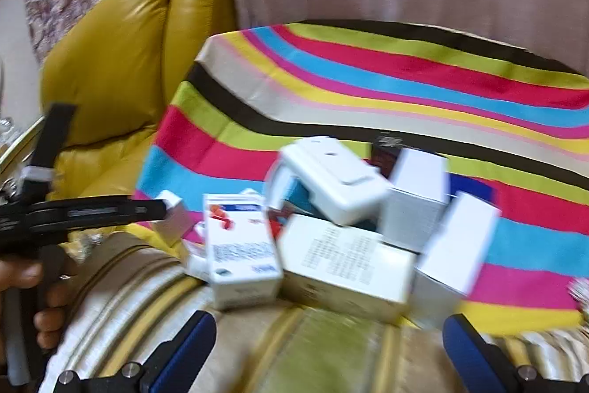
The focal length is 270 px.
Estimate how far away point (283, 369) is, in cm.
12.6
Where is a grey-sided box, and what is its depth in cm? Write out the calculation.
Location: (418, 197)
Endpoints: (389, 193), (445, 210)
Apparent span = √((445 - 389)² + (210 - 193)²) = 59 px
True span ≈ 3.6 cm
Distance = focal length · true span / apparent span = 270 · 3.6 / 59 = 16.5 cm
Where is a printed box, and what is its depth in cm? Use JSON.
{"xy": [348, 263], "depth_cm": 17.7}
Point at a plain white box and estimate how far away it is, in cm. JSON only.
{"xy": [453, 246], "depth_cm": 16.1}
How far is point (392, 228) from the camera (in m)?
0.18
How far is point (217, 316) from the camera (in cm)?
15.5
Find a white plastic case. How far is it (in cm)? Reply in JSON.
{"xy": [334, 179], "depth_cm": 19.6}
